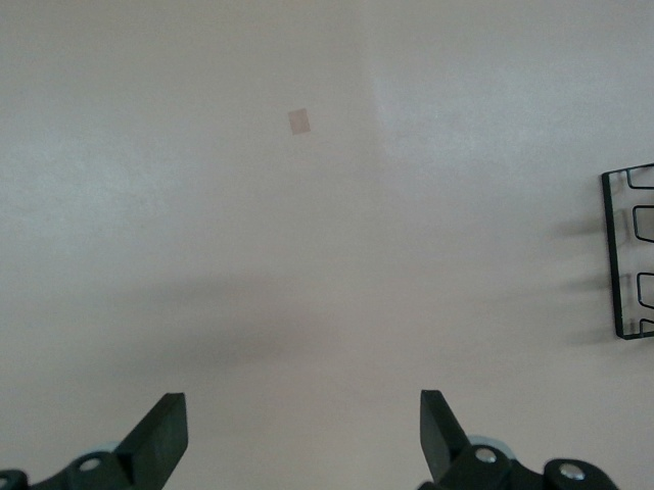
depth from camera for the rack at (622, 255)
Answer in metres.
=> From where the picture was taken, the rack at (622, 255) is about 0.520 metres away.
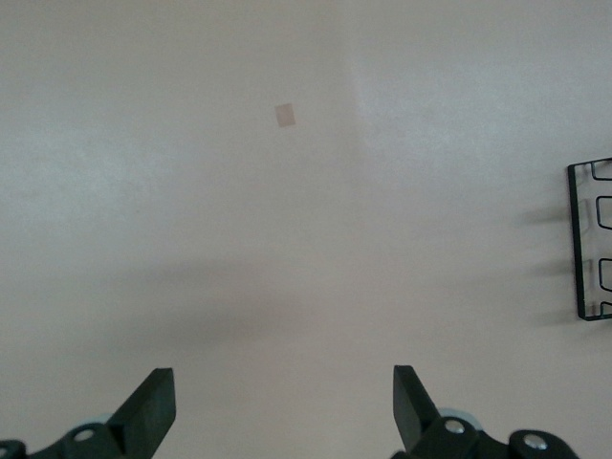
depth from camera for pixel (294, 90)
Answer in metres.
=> From where the picture was taken, pixel (294, 90) is about 0.508 metres away.
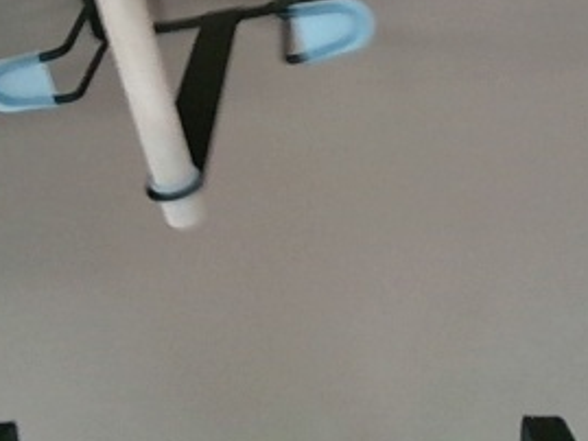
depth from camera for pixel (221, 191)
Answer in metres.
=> From where the picture was taken, pixel (221, 191) is about 0.487 metres away.
